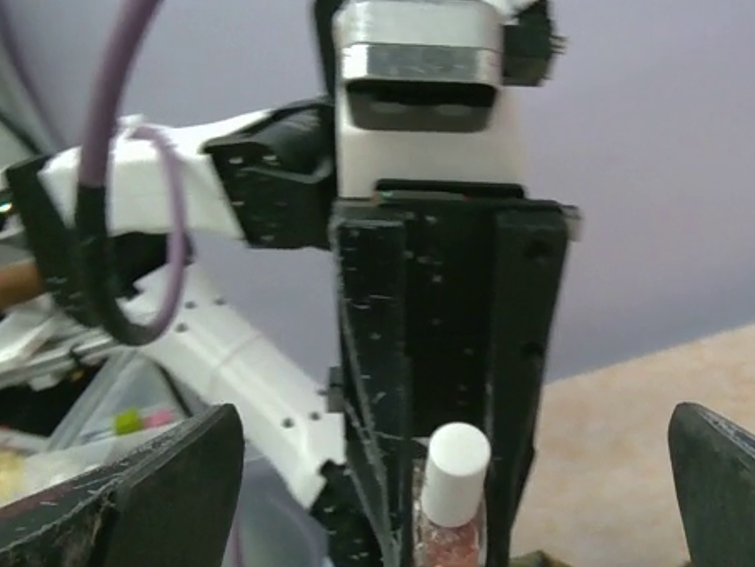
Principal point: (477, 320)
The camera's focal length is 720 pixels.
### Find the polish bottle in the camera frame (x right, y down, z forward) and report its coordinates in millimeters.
-8, 51, 194

